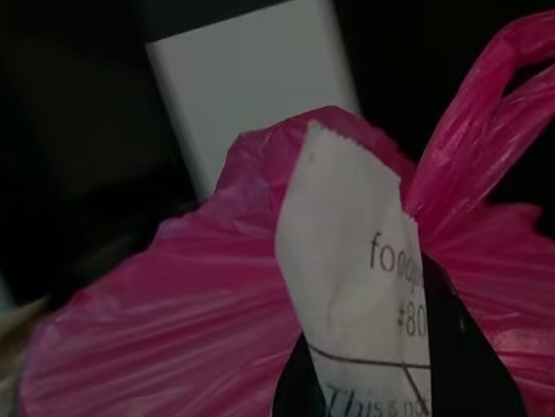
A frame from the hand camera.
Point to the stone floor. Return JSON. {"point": null}
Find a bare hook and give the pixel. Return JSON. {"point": null}
